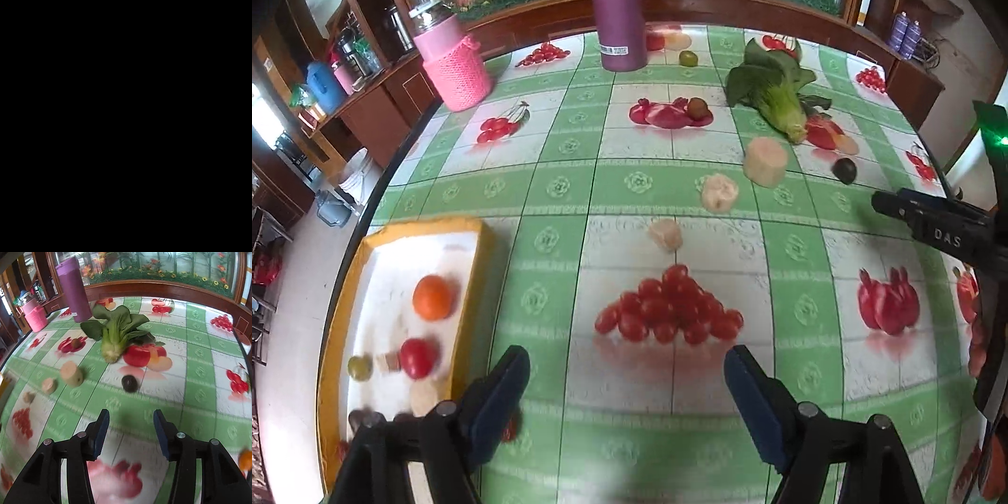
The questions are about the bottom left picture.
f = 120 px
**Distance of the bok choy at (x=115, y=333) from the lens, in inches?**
7.7 in

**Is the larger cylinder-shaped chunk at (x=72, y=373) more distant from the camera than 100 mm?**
Yes

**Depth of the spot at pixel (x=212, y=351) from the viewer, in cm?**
20.1 cm

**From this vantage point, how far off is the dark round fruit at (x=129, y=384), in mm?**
161 mm

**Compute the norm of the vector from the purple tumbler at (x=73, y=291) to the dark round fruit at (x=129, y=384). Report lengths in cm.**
30.8 cm

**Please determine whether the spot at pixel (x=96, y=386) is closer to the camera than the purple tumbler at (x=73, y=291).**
Yes

